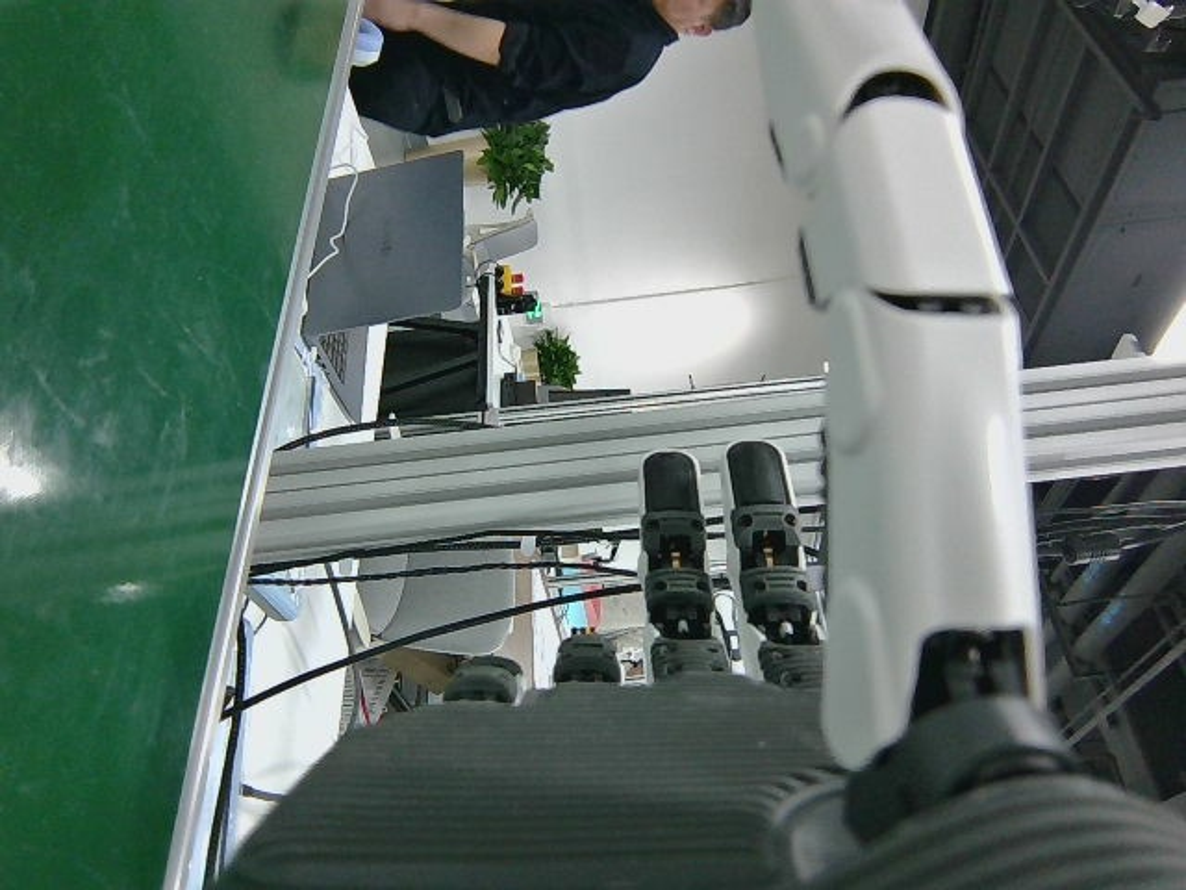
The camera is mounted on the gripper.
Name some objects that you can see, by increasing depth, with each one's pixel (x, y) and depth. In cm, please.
1. aluminum profile beam: [571, 466], 48.6 cm
2. gray laptop: [401, 247], 120.6 cm

